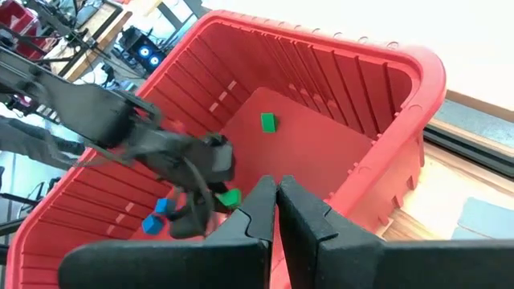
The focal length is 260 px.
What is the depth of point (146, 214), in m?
0.572
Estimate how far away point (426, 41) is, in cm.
41.7
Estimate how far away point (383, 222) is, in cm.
34.2
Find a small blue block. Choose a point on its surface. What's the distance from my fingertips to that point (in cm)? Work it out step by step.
Where the fingertips would meet: at (280, 186), depth: about 10.9 cm
Small blue block: at (152, 224), depth: about 54.1 cm
Forward = object depth - fingertip depth = 54.1 - 10.9 = 43.2 cm
Right of the fingertips: about -22.3 cm
Down from the fingertips: about 15.2 cm
Total distance = sqrt(forward^2 + right^2 + down^2) = sqrt(43.2^2 + (-22.3)^2 + 15.2^2) = 50.9 cm
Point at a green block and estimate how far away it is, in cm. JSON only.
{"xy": [268, 120], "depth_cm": 52.1}
